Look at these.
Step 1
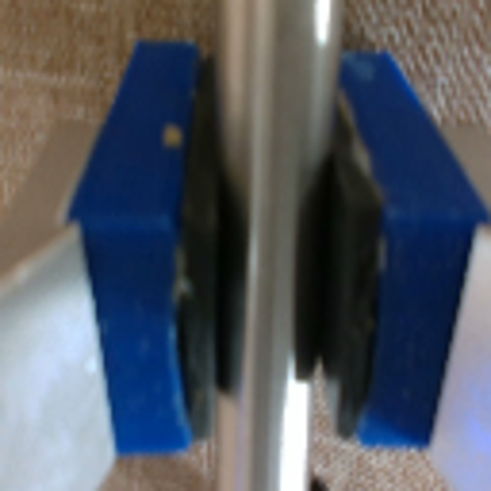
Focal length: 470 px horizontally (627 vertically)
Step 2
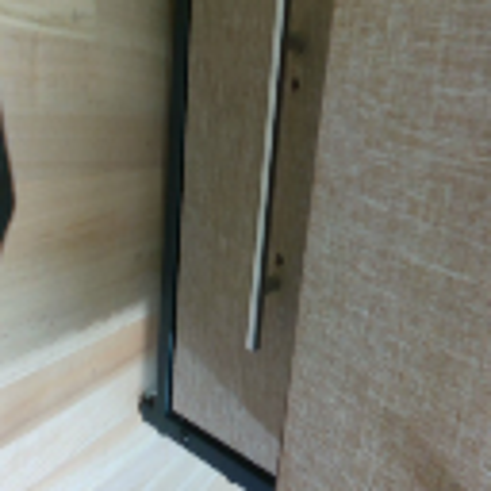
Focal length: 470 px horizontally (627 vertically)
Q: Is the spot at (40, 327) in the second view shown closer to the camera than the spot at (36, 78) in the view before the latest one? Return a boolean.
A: False
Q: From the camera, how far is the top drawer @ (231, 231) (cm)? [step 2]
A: Around 42.0cm
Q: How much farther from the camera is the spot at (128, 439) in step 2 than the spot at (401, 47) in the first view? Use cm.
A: 29.6cm
